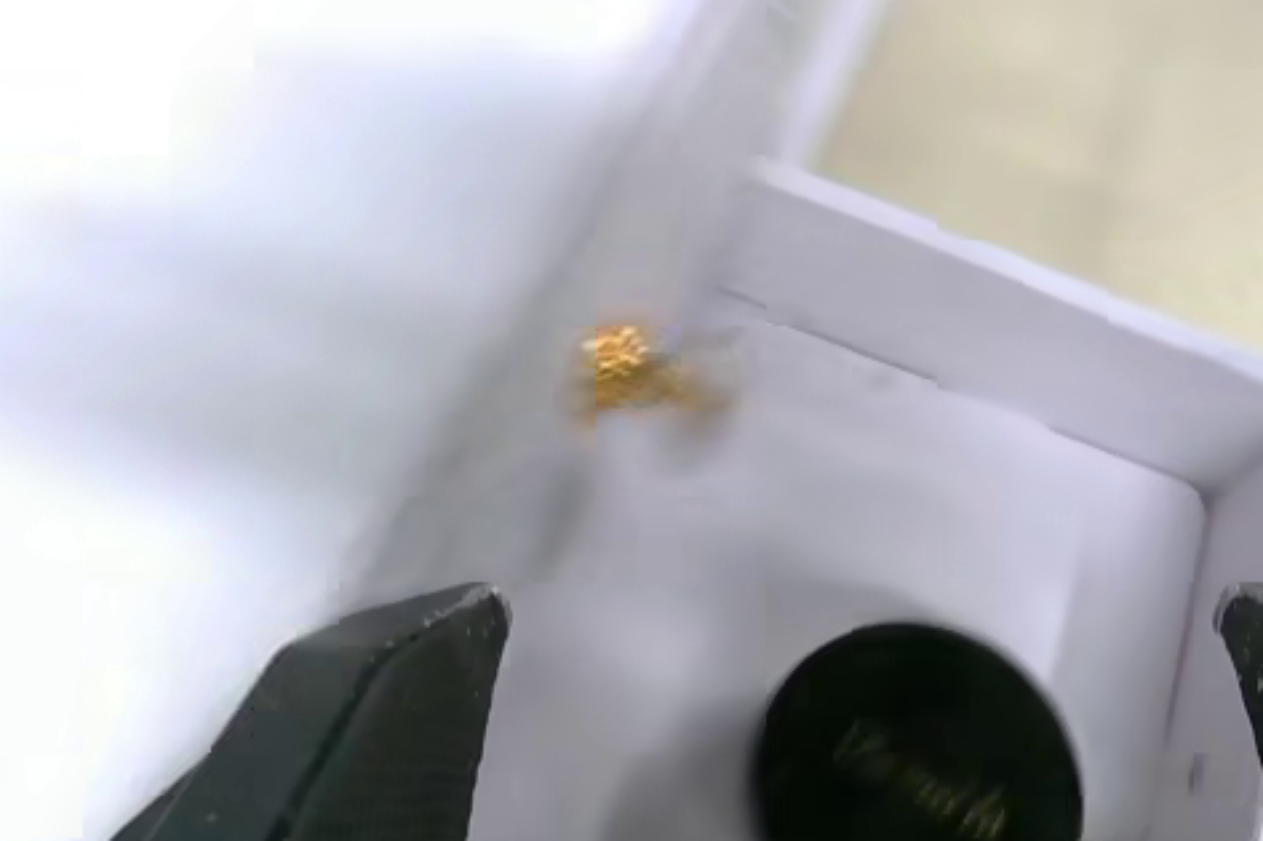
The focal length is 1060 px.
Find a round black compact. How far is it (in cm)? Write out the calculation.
Position in the image: (917, 786)
Edges: (751, 788), (1080, 788)
Size in pixels = 1080 - 751 = 329 px
True size ~ 4.8 cm
Distance from the camera = focal length * true size / size in pixels = 1060 * 4.8 / 329 = 15.5 cm
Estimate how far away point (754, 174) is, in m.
0.18
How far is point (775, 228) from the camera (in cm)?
19.1
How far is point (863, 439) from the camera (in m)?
0.21
